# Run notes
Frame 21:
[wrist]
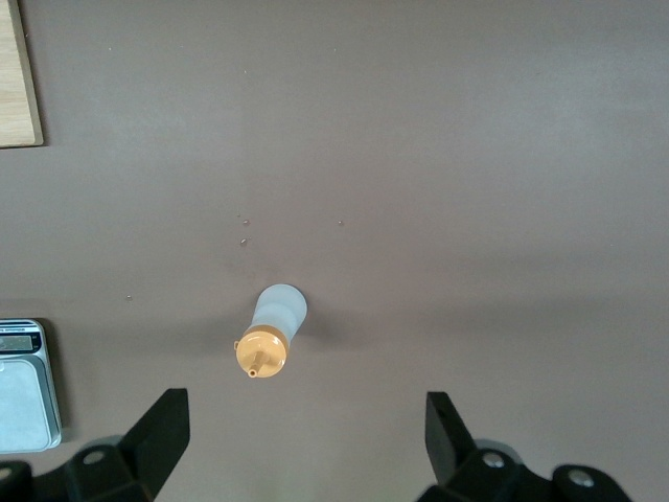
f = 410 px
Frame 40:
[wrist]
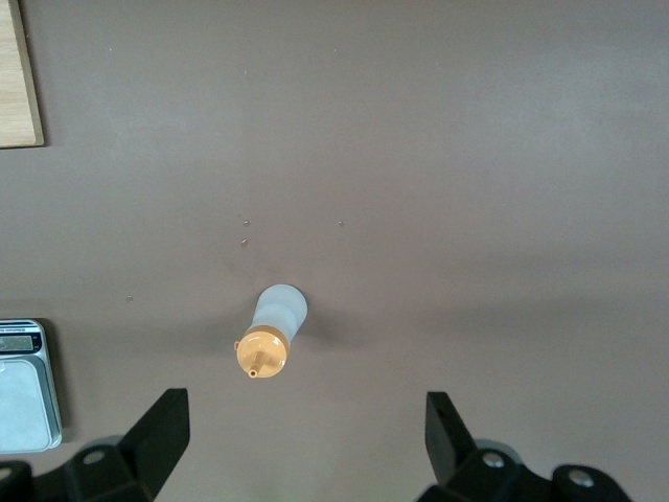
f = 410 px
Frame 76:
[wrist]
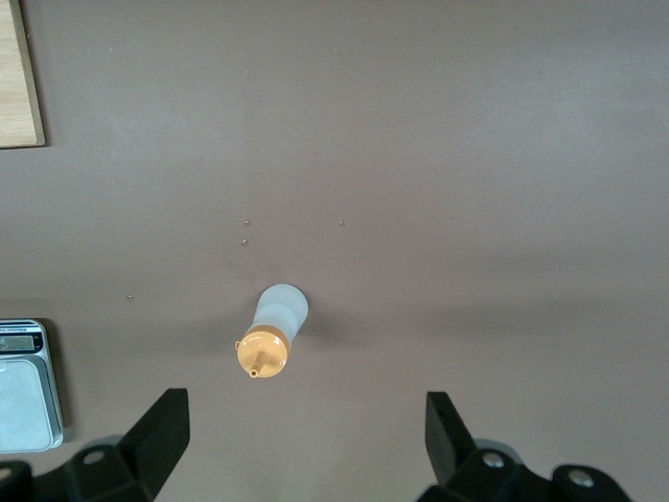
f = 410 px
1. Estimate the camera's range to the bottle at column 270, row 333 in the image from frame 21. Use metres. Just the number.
0.413
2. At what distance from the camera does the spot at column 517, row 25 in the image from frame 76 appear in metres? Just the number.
0.507
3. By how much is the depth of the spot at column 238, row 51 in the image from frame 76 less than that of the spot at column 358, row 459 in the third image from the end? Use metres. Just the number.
0.112
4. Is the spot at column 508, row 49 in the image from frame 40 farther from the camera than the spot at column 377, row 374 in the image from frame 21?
no
